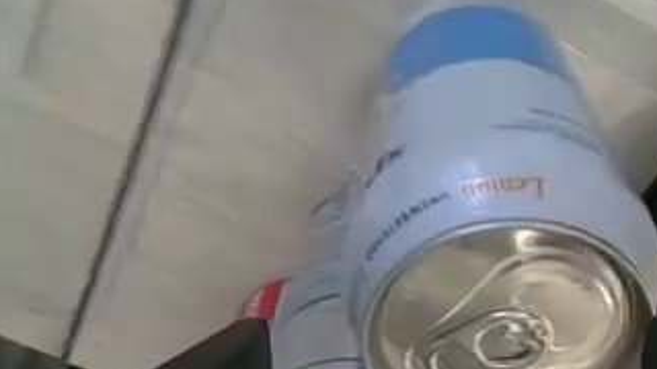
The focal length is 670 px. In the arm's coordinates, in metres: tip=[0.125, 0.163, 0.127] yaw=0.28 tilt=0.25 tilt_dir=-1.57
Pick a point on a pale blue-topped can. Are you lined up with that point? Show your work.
Pale blue-topped can: at (504, 261)
Spot straight below the gripper: (466, 292)
Error right in the image ≈ 0.007 m
Error up in the image ≈ 0.006 m
Image right, in the arm's axes = (cos(yaw), sin(yaw)) = (cos(0.28), sin(0.28)) = (0.961, 0.276)
Image up, in the arm's axes = (-sin(yaw), cos(yaw)) = (-0.276, 0.961)
Move = error right · image right + error up · image up = 0.007 · (0.961, 0.276) + 0.006 · (-0.276, 0.961) = (0.005, 0.008) m
Goal = tip + move = (0.125, 0.163) + (0.005, 0.008) = (0.130, 0.171) m
Distance to move = √(0.005² + 0.008²) = 0.009 m
Lined up (within 0.02 m)? 0.009 < 0.02, so yes
